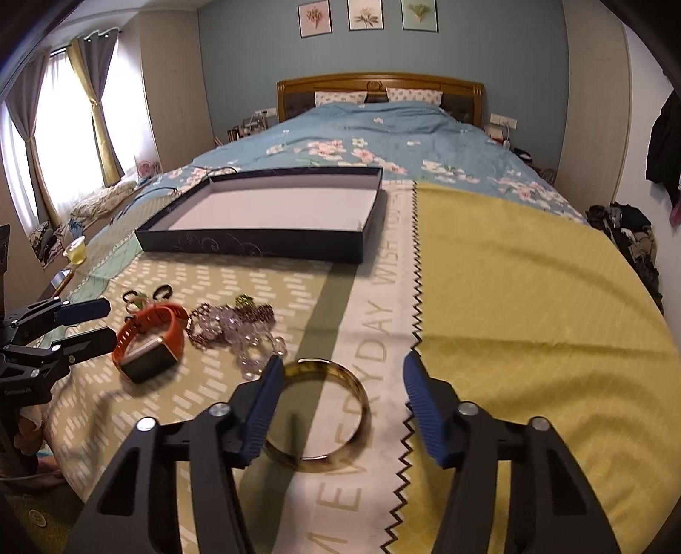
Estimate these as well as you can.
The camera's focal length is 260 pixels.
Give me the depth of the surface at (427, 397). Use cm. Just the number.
8.5
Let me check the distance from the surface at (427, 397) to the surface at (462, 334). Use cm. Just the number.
9.0
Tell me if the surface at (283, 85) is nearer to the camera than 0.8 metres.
no
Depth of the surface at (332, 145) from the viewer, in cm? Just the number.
78.6
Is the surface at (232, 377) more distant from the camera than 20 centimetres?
no
